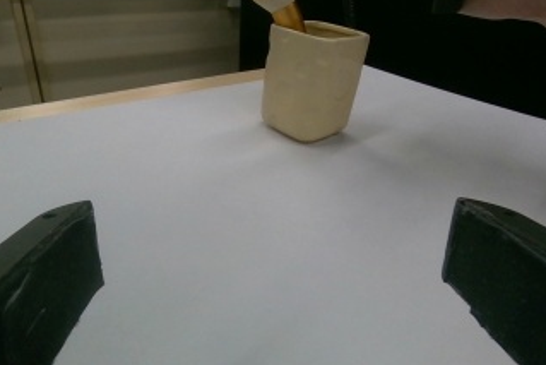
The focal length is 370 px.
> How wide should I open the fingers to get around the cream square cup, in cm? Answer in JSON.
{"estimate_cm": 9.7}
